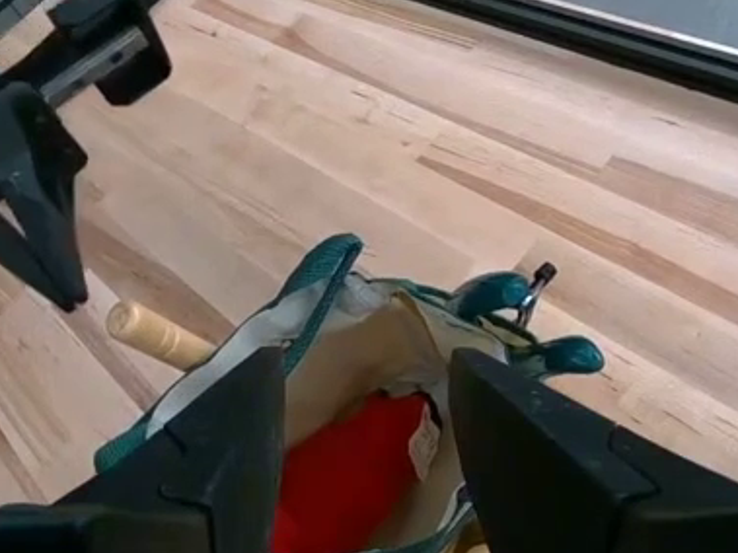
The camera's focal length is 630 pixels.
Q1. To slide the pale wooden handle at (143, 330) away from the centre of the photo, which side of it should you push on, right or left?
A1. Right.

Q2. Turned upside down, would this picture show the pale wooden handle on the gripper's right?
A2. Yes.

